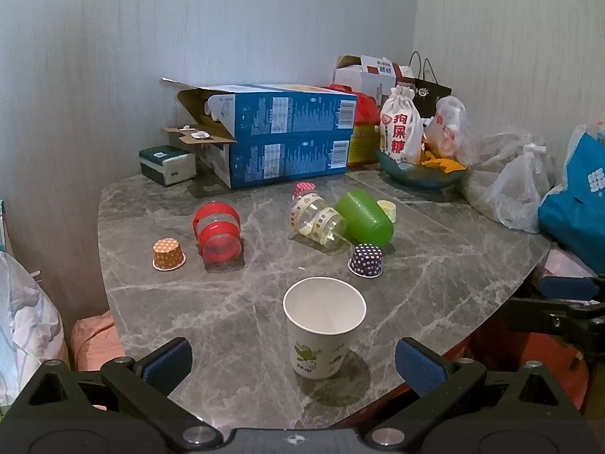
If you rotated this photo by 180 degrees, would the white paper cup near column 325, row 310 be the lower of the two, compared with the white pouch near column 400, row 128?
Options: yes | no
no

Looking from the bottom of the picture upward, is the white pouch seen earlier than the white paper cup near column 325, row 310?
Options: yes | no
no

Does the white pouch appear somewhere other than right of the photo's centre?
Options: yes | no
no

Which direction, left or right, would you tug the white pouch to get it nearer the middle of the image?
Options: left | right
left

